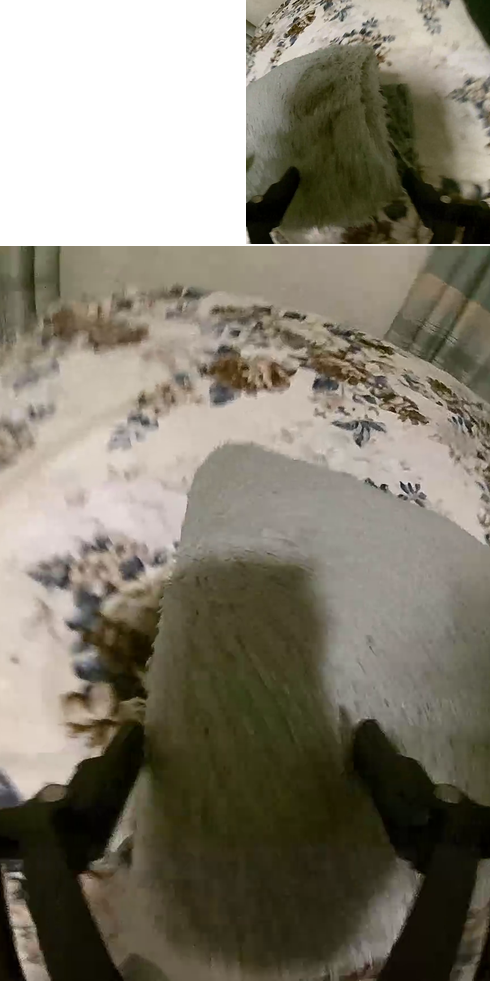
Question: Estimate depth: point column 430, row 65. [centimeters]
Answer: About 19.2 cm.

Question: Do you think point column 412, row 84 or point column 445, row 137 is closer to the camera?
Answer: Point column 445, row 137.

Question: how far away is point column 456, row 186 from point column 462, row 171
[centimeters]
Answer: About 2.1 cm.

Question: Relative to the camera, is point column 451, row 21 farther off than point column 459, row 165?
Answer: Yes.

